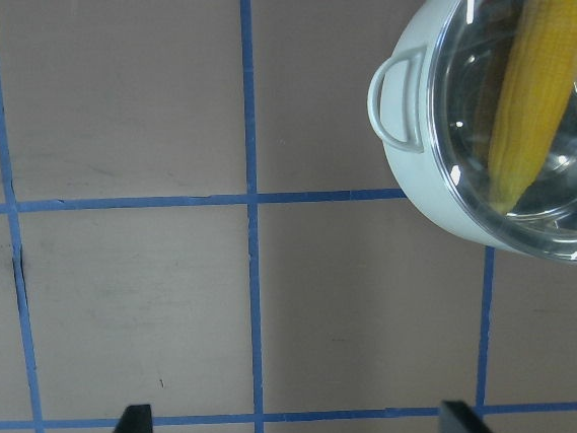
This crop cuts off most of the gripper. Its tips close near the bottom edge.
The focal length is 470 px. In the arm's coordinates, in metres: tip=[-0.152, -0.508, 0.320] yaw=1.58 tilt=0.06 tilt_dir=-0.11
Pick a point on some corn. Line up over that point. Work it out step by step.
Corn: at (542, 63)
Going straight down, the gripper lands at: (269, 248)
Error right in the image ≈ 0.207 m
Error up in the image ≈ 0.158 m
Image right, in the arm's axes = (cos(yaw), sin(yaw)) = (cos(1.58), sin(1.58)) = (-0.009, 1.000)
Image up, in the arm's axes = (-sin(yaw), cos(yaw)) = (-1.000, -0.009)
Move = error right · image right + error up · image up = 0.207 · (-0.009, 1.000) + 0.158 · (-1.000, -0.009) = (-0.160, 0.206) m
New position = tip + move = (-0.152, -0.508) + (-0.160, 0.206) = (-0.312, -0.302) m
Length of the move = √((-0.160)² + 0.206²) = 0.261 m
Already lined up (within 0.02 m)? 0.261 ≥ 0.02, so no
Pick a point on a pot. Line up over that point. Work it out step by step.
Pot: at (433, 93)
Going straight down, the gripper lands at: (269, 248)
Error right in the image ≈ 0.110 m
Error up in the image ≈ 0.131 m
Image right, in the arm's axes = (cos(yaw), sin(yaw)) = (cos(1.58), sin(1.58)) = (-0.009, 1.000)
Image up, in the arm's axes = (-sin(yaw), cos(yaw)) = (-1.000, -0.009)
Move = error right · image right + error up · image up = 0.110 · (-0.009, 1.000) + 0.131 · (-1.000, -0.009) = (-0.132, 0.109) m
New position = tip + move = (-0.152, -0.508) + (-0.132, 0.109) = (-0.284, -0.399) m
Length of the move = √((-0.132)² + 0.109²) = 0.171 m
Already lined up (within 0.02 m)? 0.171 ≥ 0.02, so no
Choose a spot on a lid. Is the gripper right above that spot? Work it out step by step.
Lid: at (501, 103)
Going straight down, the gripper lands at: (269, 248)
Error right in the image ≈ 0.189 m
Error up in the image ≈ 0.131 m
Image right, in the arm's axes = (cos(yaw), sin(yaw)) = (cos(1.58), sin(1.58)) = (-0.009, 1.000)
Image up, in the arm's axes = (-sin(yaw), cos(yaw)) = (-1.000, -0.009)
Move = error right · image right + error up · image up = 0.189 · (-0.009, 1.000) + 0.131 · (-1.000, -0.009) = (-0.133, 0.188) m
New position = tip + move = (-0.152, -0.508) + (-0.133, 0.188) = (-0.285, -0.320) m
Length of the move = √((-0.133)² + 0.188²) = 0.230 m
Lined up (within 0.02 m)? 0.230 ≥ 0.02, so no
